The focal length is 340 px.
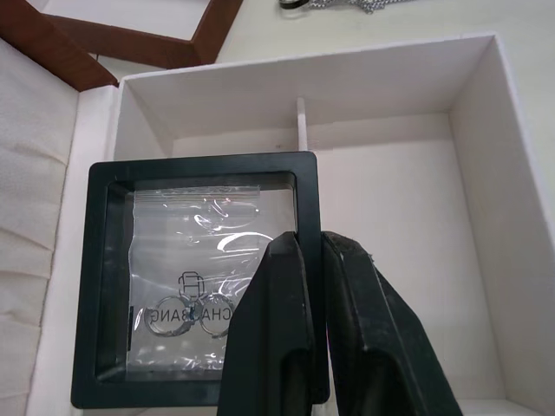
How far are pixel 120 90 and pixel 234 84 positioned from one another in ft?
0.164

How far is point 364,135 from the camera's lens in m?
0.178

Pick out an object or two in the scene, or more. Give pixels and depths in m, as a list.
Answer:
- small square black display case [201,276]: 0.100 m

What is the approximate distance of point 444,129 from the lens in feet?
0.573

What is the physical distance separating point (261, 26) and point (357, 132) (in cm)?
10.5

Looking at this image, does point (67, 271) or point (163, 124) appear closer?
point (67, 271)

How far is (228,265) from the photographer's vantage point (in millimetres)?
100

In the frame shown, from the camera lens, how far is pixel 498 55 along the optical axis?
0.132 meters

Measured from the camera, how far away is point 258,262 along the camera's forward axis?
0.100 meters

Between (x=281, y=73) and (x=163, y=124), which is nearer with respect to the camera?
(x=281, y=73)

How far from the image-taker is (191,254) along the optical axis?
0.332ft

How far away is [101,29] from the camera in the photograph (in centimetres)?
20.2

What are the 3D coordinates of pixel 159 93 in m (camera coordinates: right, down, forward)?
(-0.054, -0.051, 0.155)

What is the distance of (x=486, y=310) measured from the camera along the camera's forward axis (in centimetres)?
14.7

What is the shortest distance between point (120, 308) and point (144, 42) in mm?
165

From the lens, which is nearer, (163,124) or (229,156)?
(229,156)

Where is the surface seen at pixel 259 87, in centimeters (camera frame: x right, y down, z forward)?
(-0.8, -5.2, 15.3)
